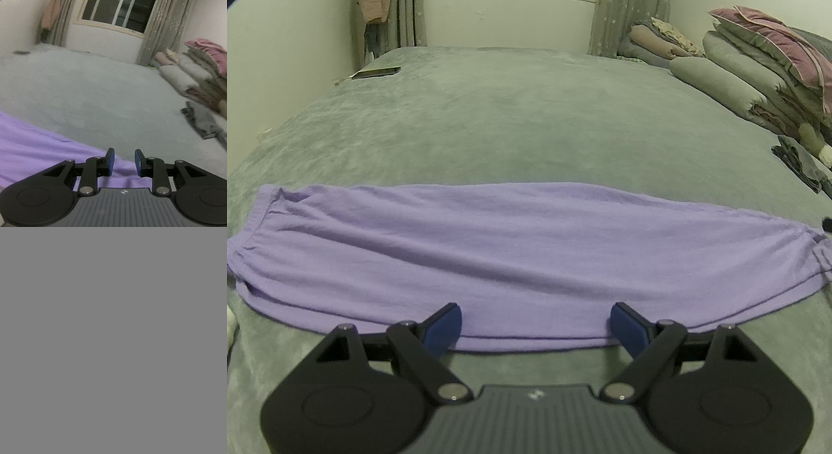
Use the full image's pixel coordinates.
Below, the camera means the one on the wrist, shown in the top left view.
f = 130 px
At what distance from the camera does pixel column 83, row 141 appear?
approximately 234 millimeters

At what distance from the camera does pixel column 157, row 77 appear?
approximately 1025 millimeters

At what distance from the camera does the crumpled grey garment at column 203, row 122 appear?
approximately 412 millimeters

